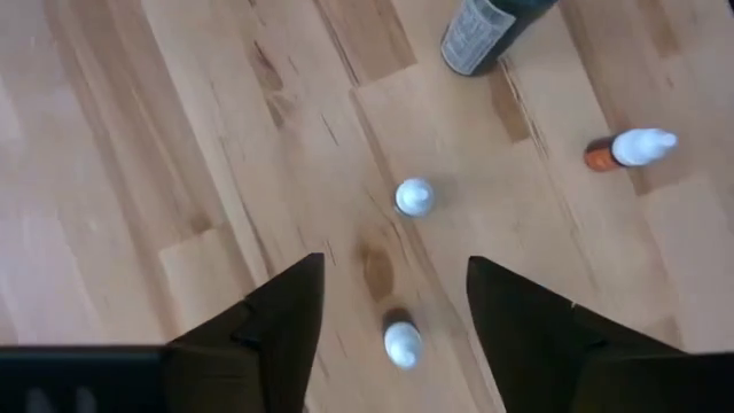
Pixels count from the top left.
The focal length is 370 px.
> What is the projected distance from the fingertips to the small bottle @ (x=638, y=147) along the approach direction in centimeters? Tell me briefly.
8 centimeters from the fingertips.
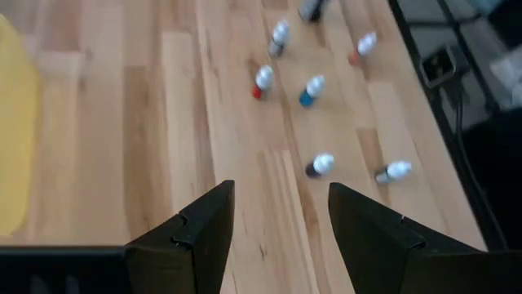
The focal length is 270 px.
> What is the projected distance from the fingertips to the whitish ribbed cap @ (x=265, y=73) along the approach direction in centimeters? Tell me briefly.
19 centimeters from the fingertips.
